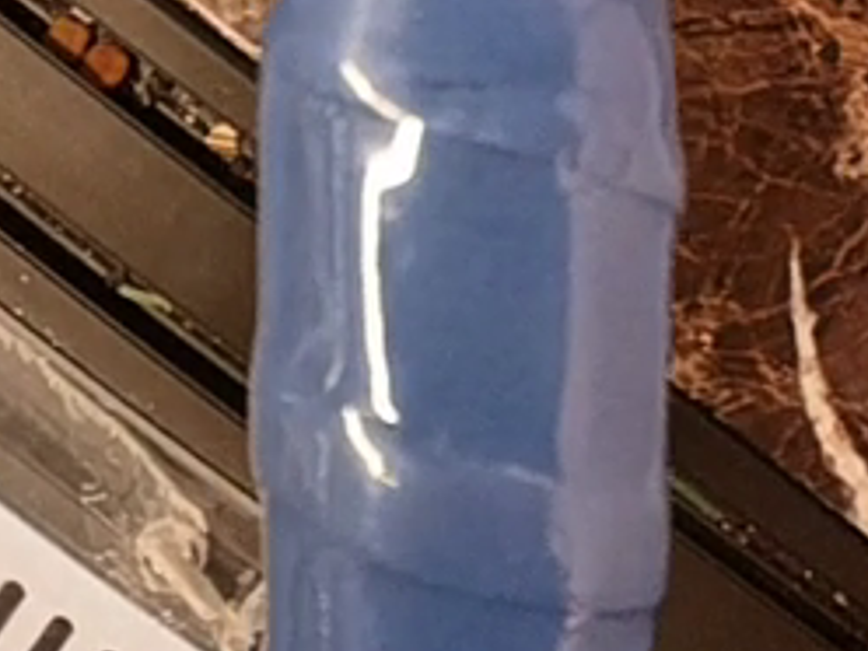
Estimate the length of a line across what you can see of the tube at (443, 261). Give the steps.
Real span ≈ 2.5 cm
Opposite edges: (261, 256), (670, 269)
Span in pixels = √((670 − 261)² + (269 − 256)²) = 409 px
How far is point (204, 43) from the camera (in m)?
0.188
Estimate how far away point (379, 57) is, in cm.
6.7
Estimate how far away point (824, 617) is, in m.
0.211
